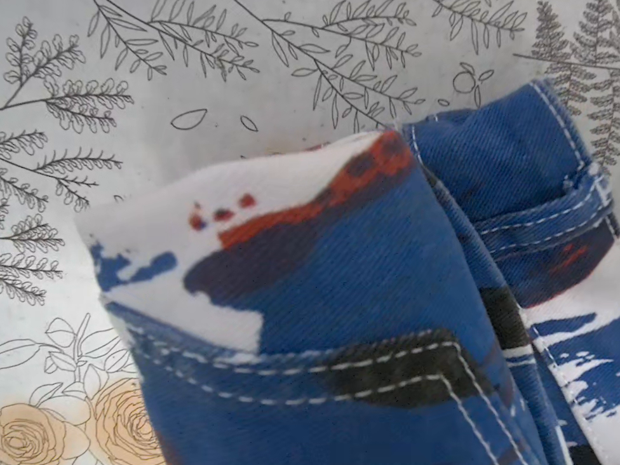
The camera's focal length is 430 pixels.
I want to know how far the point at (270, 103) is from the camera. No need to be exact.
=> Around 6 in.
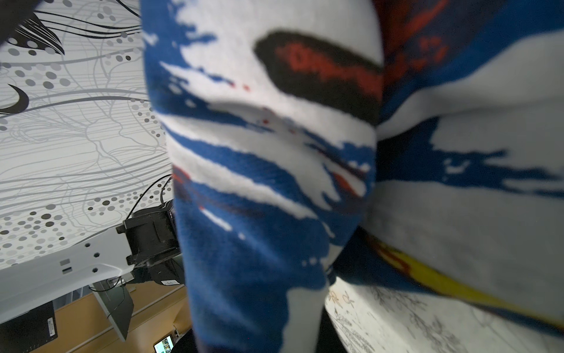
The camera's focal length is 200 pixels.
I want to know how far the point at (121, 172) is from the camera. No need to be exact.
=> Around 23 in.
